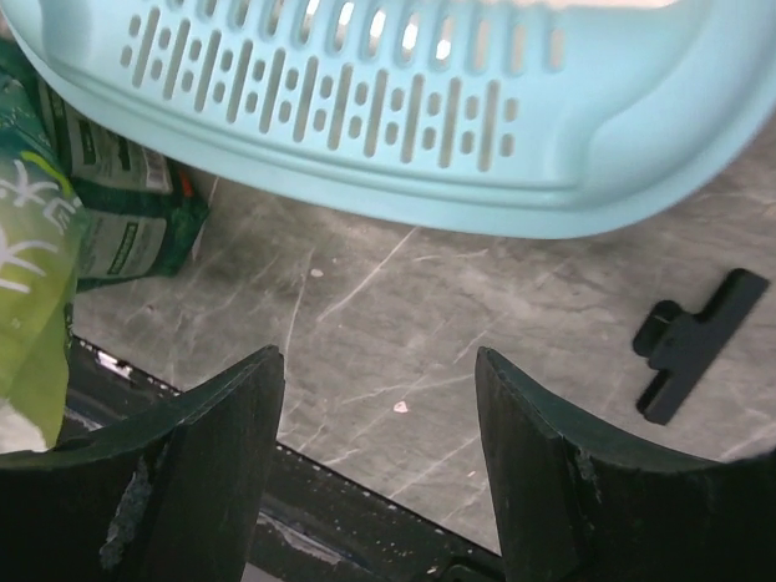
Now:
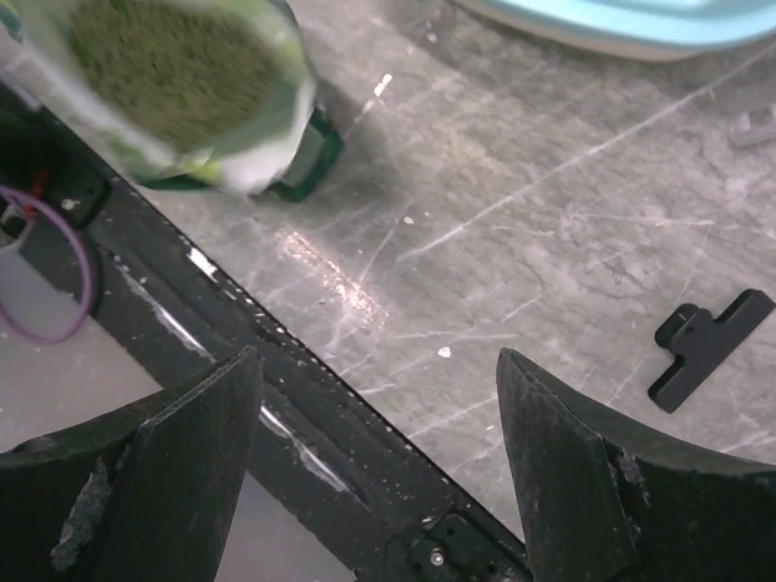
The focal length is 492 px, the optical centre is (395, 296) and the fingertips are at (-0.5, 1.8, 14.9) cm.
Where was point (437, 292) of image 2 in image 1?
[373, 345]
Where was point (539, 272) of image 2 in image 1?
[482, 300]
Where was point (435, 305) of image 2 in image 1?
[375, 361]
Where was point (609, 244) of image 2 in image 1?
[556, 251]
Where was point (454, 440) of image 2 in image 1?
[437, 492]
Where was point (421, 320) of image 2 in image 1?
[366, 379]
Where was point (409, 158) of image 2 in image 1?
[294, 199]
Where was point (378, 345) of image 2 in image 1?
[328, 414]
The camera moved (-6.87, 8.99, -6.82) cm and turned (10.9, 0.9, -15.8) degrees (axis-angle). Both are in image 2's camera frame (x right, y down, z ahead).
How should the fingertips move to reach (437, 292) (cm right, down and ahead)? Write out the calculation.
Same point in image 1: (373, 345)
Lens distortion: small
Corrected for the turn = (373, 345) rotated by (-10.9, -0.9, 15.8) degrees = (338, 432)
Shift in y = 432 - 292 = 140 px
Pixels from centre = 432 - 296 = 136 px
Depth = (focal length · move down - pixels from centre · move ahead) / shift = (492 · 8.99 - 136 · (-6.82)) / 140 = (4423.08 - (-927.52)) / 140 = 5350.6 / 140 = 38.2 cm
Right of the camera = (x - centre x) · depth / focal length = (437 - 395) · 38.2 / 492 = 3.3 cm
Down from the camera = (y - centre y) · depth / focal length = (292 - 296) · 38.2 / 492 = -0.3 cm
Offset = (right, down, depth) - fingertips = (3.3, -0.3, 38.2) - (-0.5, 1.8, 14.9) = (3.8, -2.1, 23.3) cm
Is that point where the fingertips would close? no
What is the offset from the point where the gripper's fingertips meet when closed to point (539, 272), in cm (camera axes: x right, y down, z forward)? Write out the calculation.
Same point in image 1: (482, 300)
Lens distortion: small
Corrected for the turn = (482, 300) rotated by (-10.9, -0.9, 15.8) degrees = (459, 417)
Shift in y = 417 - 272 = 145 px
Pixels from centre = 417 - 296 = 121 px
Depth = (focal length · move down - pixels from centre · move ahead) / shift = (492 · 8.99 - 121 · (-6.82)) / 145 = (4423.08 - (-825.22)) / 145 = 5248.3 / 145 = 36.2 cm
Right of the camera = (x - centre x) · depth / focal length = (539 - 395) · 36.2 / 492 = 10.6 cm
Down from the camera = (y - centre y) · depth / focal length = (272 - 296) · 36.2 / 492 = -1.8 cm
Offset = (right, down, depth) - fingertips = (10.6, -1.8, 36.2) - (-0.5, 1.8, 14.9) = (11.1, -3.6, 21.3) cm
Is that point where the fingertips would close? no
